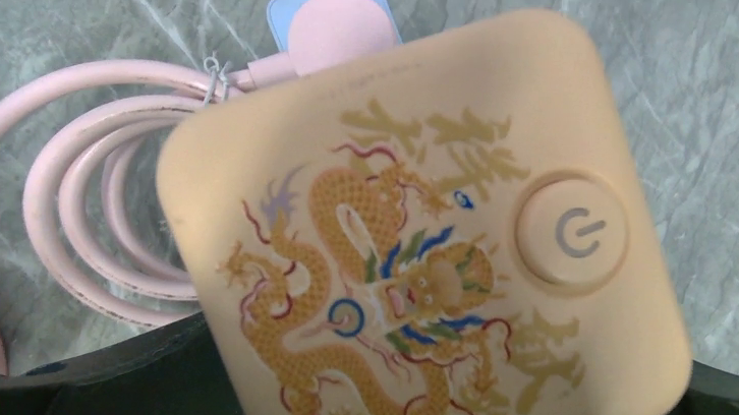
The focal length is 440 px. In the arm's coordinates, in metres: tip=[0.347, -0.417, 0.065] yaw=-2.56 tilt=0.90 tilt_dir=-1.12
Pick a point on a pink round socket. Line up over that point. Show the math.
Pink round socket: pixel (342, 30)
Spot straight below the gripper: (405, 293)
Gap right in the image: about -0.022 m
Gap up in the image: about 0.087 m
Image right, in the arm's axes = (cos(yaw), sin(yaw)) = (cos(-2.56), sin(-2.56)) = (-0.836, -0.549)
Image up, in the arm's axes = (-sin(yaw), cos(yaw)) = (0.549, -0.836)
Move = gap right * image right + gap up * image up = -0.022 * (-0.836, -0.549) + 0.087 * (0.549, -0.836) = (0.066, -0.061) m
Target = tip + move = (0.347, -0.417) + (0.066, -0.061) = (0.413, -0.478) m
Distance to move = sqrt(0.066^2 + (-0.061)^2) = 0.090 m
Lined up before moving (within 0.02 m)? 0.090 >= 0.02, so no
